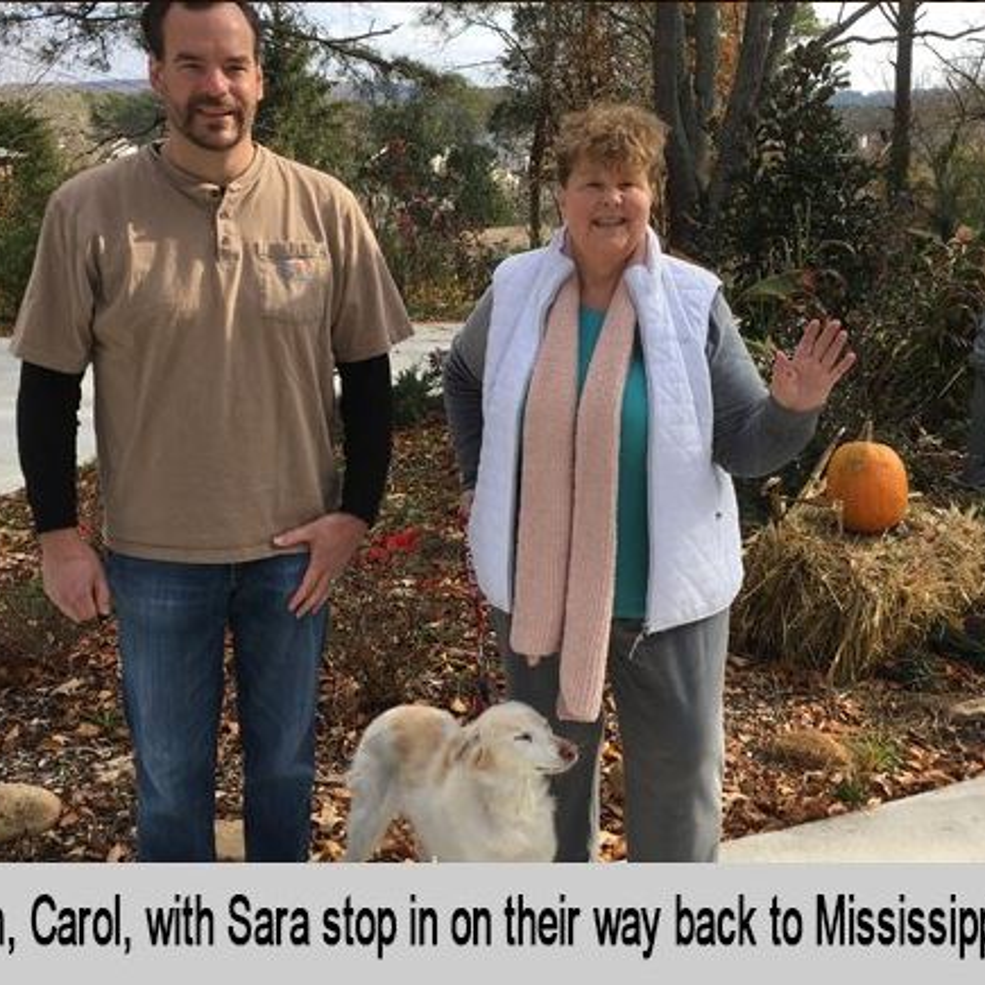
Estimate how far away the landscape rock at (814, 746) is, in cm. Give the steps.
Edges: (768, 749), (848, 749)
Real span ≈ 21.9 cm
Span in the image = 848 - 768 = 80 px
Focal length ≈ 1130 px
Distance = focal length × real span / span in the image = 1130 × 21.9 / 80 = 309.3 cm
